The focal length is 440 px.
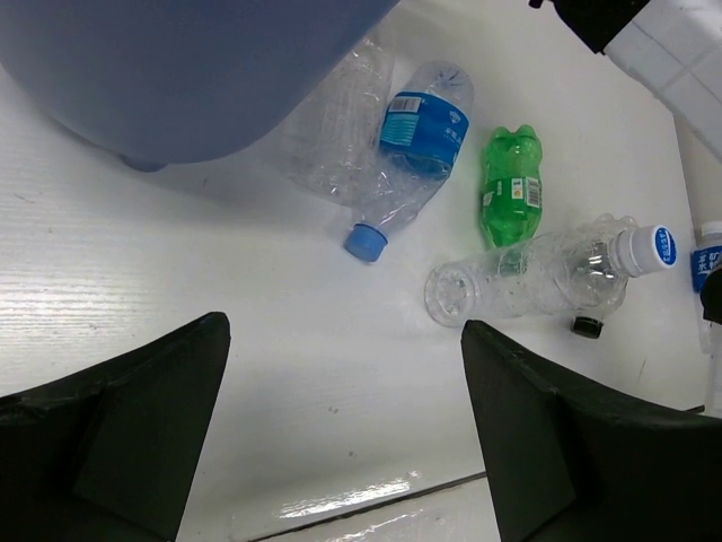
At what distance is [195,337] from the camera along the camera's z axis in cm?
12.0

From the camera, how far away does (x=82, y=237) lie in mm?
294

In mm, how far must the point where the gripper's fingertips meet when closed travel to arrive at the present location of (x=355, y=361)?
242

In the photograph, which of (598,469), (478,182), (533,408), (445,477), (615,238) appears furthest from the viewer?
(478,182)

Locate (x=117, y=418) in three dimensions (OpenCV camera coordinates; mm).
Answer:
(-46, 27, 82)

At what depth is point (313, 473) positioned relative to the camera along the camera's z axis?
350 mm

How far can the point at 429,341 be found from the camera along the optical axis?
16.83 inches

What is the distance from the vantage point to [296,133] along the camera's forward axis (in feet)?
1.27

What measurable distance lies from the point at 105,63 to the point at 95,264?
15.5 centimetres

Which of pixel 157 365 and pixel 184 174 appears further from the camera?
pixel 184 174

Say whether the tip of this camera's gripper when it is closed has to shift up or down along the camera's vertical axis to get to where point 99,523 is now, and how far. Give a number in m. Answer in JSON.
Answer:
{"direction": "down", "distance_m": 0.029}

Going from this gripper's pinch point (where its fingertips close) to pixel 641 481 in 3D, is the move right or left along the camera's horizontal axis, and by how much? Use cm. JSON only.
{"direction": "right", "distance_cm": 4.2}

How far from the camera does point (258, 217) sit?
1.177ft

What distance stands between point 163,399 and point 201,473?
245 mm

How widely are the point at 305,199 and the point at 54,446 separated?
330 mm

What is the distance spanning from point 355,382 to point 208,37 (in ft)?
0.94

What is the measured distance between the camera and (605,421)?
6.2cm

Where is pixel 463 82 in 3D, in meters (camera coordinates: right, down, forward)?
(0.101, -0.190, 0.436)

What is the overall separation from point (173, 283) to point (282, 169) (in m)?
0.13

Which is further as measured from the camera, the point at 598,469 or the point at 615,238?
the point at 615,238

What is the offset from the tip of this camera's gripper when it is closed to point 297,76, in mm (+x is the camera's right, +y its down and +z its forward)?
(-25, -113, 64)

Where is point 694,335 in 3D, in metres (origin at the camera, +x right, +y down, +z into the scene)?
(0.528, 0.096, 0.694)

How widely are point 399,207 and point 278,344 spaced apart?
0.587ft

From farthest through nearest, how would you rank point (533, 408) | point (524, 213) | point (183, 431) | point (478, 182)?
point (478, 182) > point (524, 213) > point (183, 431) > point (533, 408)

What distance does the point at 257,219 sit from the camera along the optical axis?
1.174 ft

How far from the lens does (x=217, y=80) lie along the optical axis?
195 mm

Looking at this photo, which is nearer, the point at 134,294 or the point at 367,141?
the point at 134,294
